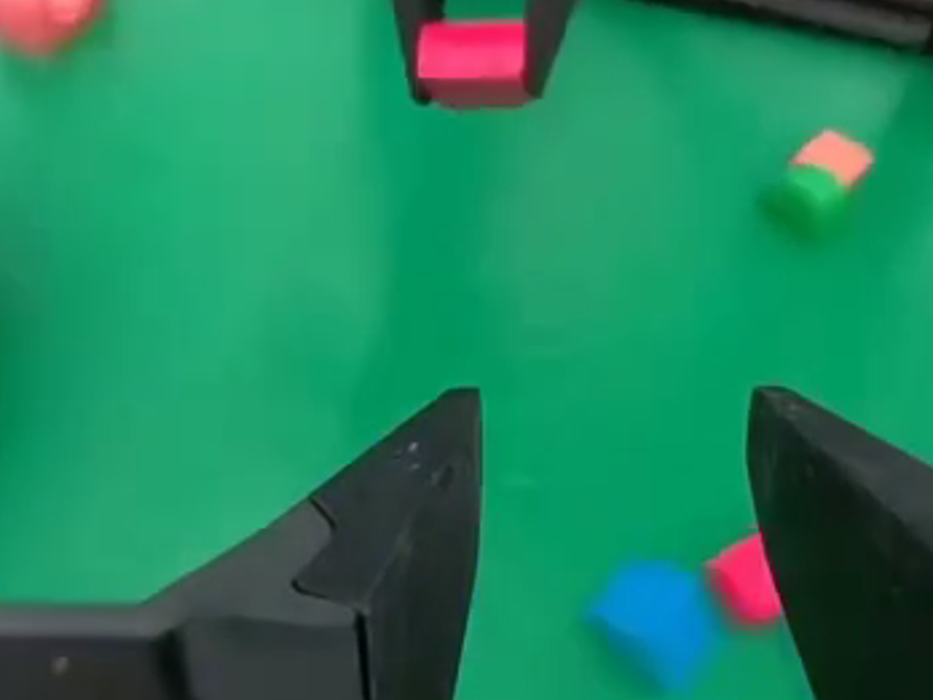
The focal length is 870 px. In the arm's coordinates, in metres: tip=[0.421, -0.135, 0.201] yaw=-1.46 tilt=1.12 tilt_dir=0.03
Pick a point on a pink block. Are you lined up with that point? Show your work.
Pink block: pixel (741, 575)
Spot straight below the gripper: below the image
Gap right in the image ≈ 0.096 m
Gap up in the image ≈ 0.078 m
Image right, in the arm's axes = (cos(yaw), sin(yaw)) = (cos(-1.46), sin(-1.46)) = (0.111, -0.994)
Image up, in the arm's axes = (-sin(yaw), cos(yaw)) = (0.994, 0.111)
Move = gap right × image right + gap up × image up = 0.096 × (0.111, -0.994) + 0.078 × (0.994, 0.111) = (0.088, -0.087) m
New position = tip + move = (0.421, -0.135) + (0.088, -0.087) = (0.509, -0.222) m
Length of the move = √(0.088² + (-0.087)²) = 0.124 m
Lined up (within 0.02 m)? 0.124 ≥ 0.02, so no
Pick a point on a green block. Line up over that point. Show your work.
Green block: pixel (805, 199)
Spot straight below the gripper: below the image
Gap right in the image ≈ 0.156 m
Gap up in the image ≈ 0.271 m
Image right, in the arm's axes = (cos(yaw), sin(yaw)) = (cos(-1.46), sin(-1.46)) = (0.111, -0.994)
Image up, in the arm's axes = (-sin(yaw), cos(yaw)) = (0.994, 0.111)
Move = gap right × image right + gap up × image up = 0.156 × (0.111, -0.994) + 0.271 × (0.994, 0.111) = (0.287, -0.125) m
New position = tip + move = (0.421, -0.135) + (0.287, -0.125) = (0.708, -0.260) m
Length of the move = √(0.287² + (-0.125)²) = 0.313 m
Lined up already (within 0.02 m)? 0.313 ≥ 0.02, so no
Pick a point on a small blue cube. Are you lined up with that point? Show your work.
Small blue cube: pixel (658, 620)
Spot straight below the gripper: below the image
Gap right in the image ≈ 0.065 m
Gap up in the image ≈ 0.059 m
Image right, in the arm's axes = (cos(yaw), sin(yaw)) = (cos(-1.46), sin(-1.46)) = (0.111, -0.994)
Image up, in the arm's axes = (-sin(yaw), cos(yaw)) = (0.994, 0.111)
Move = gap right × image right + gap up × image up = 0.065 × (0.111, -0.994) + 0.059 × (0.994, 0.111) = (0.066, -0.058) m
New position = tip + move = (0.421, -0.135) + (0.066, -0.058) = (0.487, -0.193) m
Length of the move = √(0.066² + (-0.058)²) = 0.088 m
Lined up (within 0.02 m)? 0.088 ≥ 0.02, so no
